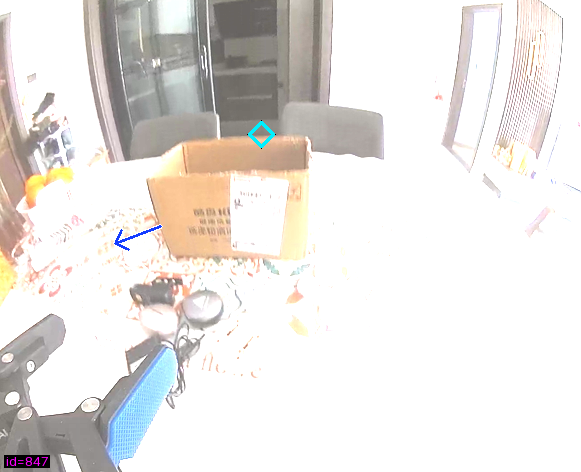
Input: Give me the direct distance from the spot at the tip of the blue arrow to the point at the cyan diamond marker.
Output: 2.772 m
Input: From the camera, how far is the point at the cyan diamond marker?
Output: 2.991 m
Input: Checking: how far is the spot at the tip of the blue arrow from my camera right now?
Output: 0.483 m
